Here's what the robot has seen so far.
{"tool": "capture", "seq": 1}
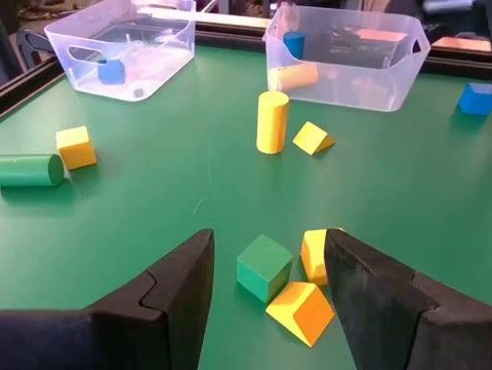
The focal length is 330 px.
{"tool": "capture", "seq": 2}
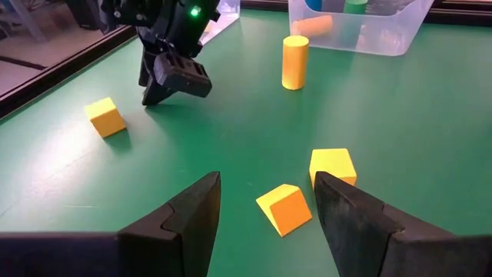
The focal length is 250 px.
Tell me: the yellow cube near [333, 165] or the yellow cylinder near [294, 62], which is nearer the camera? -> the yellow cube
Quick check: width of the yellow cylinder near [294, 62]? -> about 0.029 m
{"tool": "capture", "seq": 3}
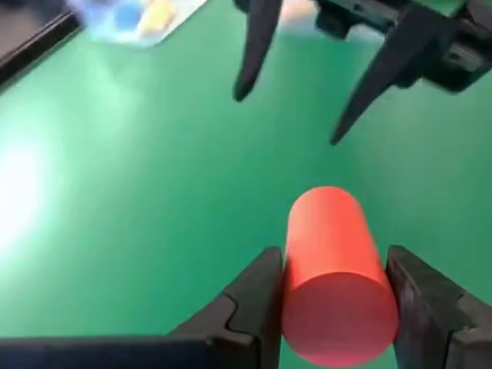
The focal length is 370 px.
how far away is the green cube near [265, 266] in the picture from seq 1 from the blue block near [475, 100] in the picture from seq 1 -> about 0.380 m
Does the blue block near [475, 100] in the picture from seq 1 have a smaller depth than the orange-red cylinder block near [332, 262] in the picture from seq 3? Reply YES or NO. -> NO
